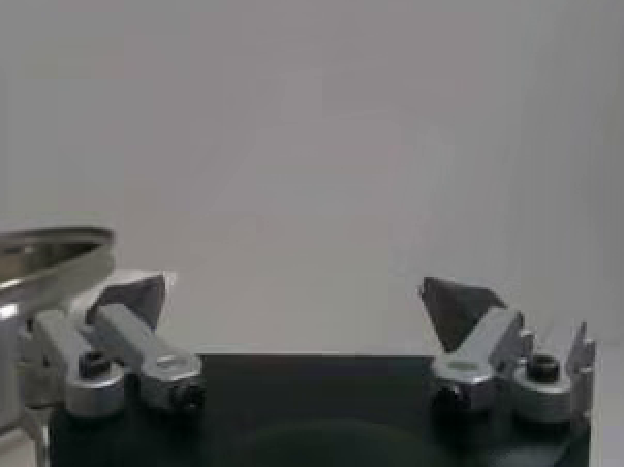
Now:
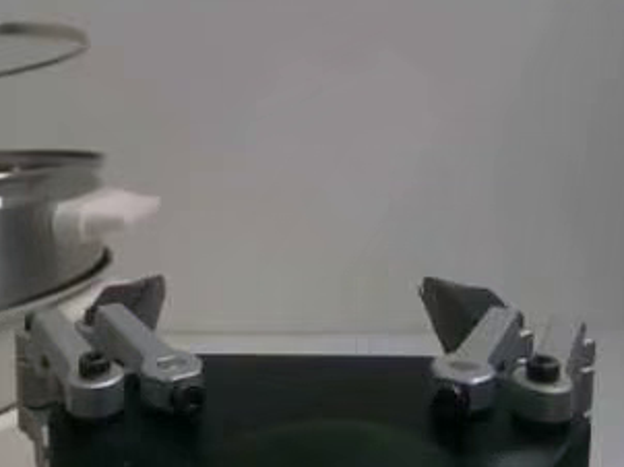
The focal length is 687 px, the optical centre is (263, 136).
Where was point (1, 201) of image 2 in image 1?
[15, 308]
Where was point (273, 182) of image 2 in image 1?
[287, 226]
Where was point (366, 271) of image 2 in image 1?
[391, 306]
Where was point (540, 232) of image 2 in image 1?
[563, 247]
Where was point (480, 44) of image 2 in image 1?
[479, 64]
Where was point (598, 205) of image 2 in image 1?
[618, 213]
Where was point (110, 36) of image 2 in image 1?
[106, 97]
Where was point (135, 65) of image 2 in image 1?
[135, 123]
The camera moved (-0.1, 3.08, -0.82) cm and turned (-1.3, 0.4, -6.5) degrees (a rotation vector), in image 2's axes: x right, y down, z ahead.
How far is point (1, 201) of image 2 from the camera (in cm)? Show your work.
Same point in image 1: (15, 308)
Lens distortion: small
Without the rotation = (15, 308) rotated by (1.3, -0.4, 6.5) degrees = (-6, 263)
Disparity in y = 263 - 201 = 62 px
Pixels from centre = 263 - 136 = 127 px
Depth = (focal length * move down - pixels from centre * move ahead) / disparity = (687 * 3.08 - 127 * (-0.82)) / 62 = (2115.96 - (-104.14)) / 62 = 2220.1 / 62 = 35.8 cm
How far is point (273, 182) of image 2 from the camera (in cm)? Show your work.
Same point in image 1: (287, 226)
Lens distortion: small
Without the rotation = (287, 226) rotated by (1.3, -0.4, 6.5) degrees = (273, 212)
Disparity in y = 212 - 182 = 30 px
Pixels from centre = 212 - 136 = 76 px
Depth = (focal length * move down - pixels from centre * move ahead) / disparity = (687 * 3.08 - 76 * (-0.82)) / 30 = (2115.96 - (-62.32)) / 30 = 2178.28 / 30 = 72.6 cm
